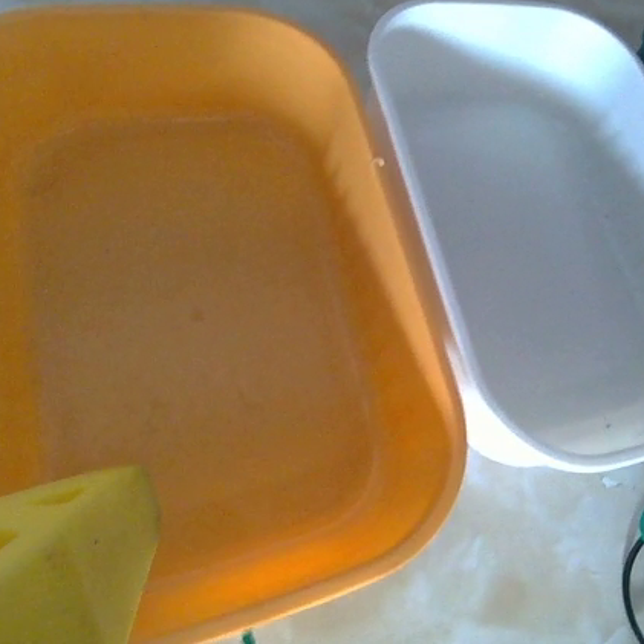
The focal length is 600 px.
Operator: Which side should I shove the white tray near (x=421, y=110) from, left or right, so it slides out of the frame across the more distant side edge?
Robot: right
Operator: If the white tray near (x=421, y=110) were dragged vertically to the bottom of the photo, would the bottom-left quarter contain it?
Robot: no
